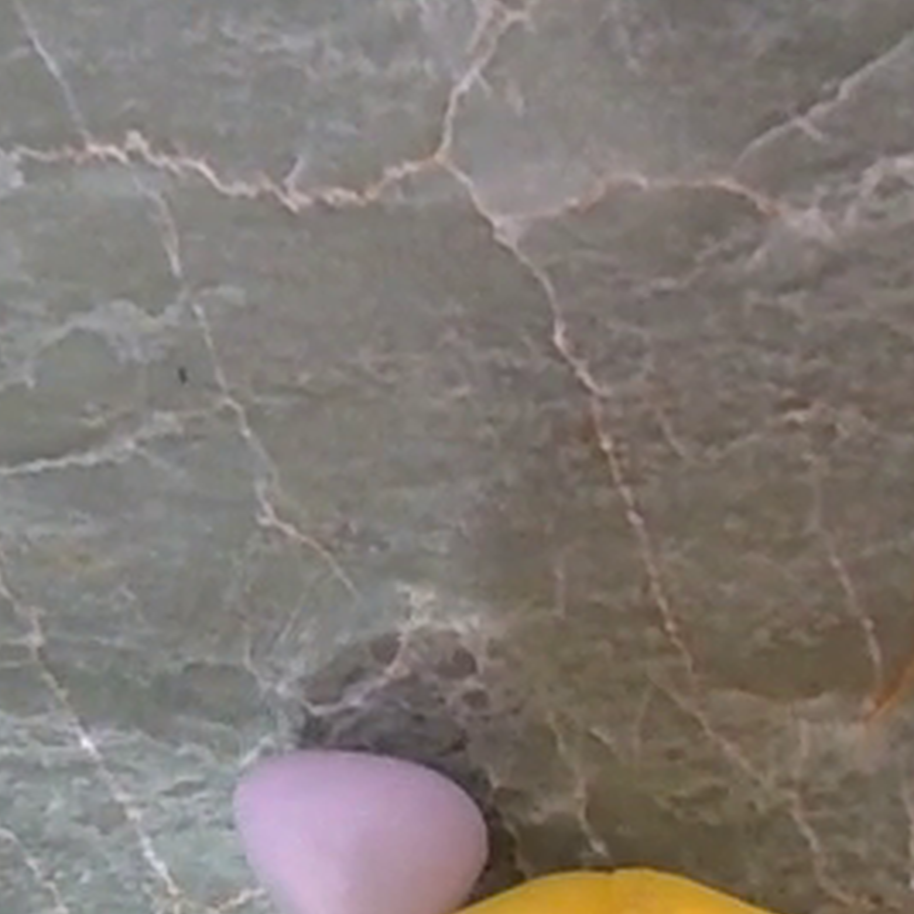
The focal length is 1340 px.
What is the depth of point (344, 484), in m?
0.086
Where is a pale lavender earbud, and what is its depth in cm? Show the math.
Pixel: (364, 843)
Opposite edges: (259, 878), (464, 793)
Apparent size = sqrt((464 - 259)^2 + (878 - 793)^2) = 222 px
True size ≈ 1.5 cm
Distance from the camera = focal length * true size / apparent size = 1340 * 1.5 / 222 = 9.1 cm
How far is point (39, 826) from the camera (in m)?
0.100
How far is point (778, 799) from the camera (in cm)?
8.8
